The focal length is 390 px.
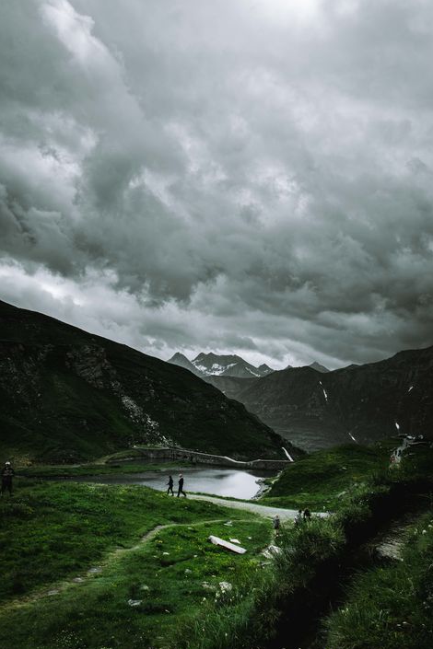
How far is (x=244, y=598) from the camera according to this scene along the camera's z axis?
33.9 ft

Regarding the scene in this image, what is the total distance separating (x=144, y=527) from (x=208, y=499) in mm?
28624

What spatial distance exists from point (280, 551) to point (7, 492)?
3479 cm

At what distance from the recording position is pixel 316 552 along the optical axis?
10.5 meters

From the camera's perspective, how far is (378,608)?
788 cm

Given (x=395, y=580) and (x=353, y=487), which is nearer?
(x=395, y=580)

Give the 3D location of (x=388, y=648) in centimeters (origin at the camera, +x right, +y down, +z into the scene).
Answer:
(299, 568, 681)

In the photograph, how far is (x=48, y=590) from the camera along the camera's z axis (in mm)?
18125

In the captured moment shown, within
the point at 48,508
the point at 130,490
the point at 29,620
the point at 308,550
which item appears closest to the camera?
the point at 308,550

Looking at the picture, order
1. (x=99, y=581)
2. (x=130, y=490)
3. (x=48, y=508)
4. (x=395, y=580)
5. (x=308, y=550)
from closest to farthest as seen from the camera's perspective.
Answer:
(x=395, y=580) → (x=308, y=550) → (x=99, y=581) → (x=48, y=508) → (x=130, y=490)

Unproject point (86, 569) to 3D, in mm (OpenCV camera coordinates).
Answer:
(-7032, 13313, 21179)

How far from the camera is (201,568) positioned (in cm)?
2163

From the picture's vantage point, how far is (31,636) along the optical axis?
13546 millimetres

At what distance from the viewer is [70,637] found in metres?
13.5

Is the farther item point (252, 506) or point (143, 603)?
point (252, 506)

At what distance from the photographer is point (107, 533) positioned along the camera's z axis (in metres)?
28.3

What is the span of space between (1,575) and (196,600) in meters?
9.65

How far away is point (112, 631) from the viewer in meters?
14.1

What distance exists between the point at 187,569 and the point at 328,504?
31.9m

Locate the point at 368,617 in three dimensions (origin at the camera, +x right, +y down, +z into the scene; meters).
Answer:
(2.94, 5.68, 7.55)

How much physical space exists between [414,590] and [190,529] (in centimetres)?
2660

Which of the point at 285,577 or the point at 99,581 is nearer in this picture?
the point at 285,577

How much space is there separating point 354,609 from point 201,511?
37.0 meters
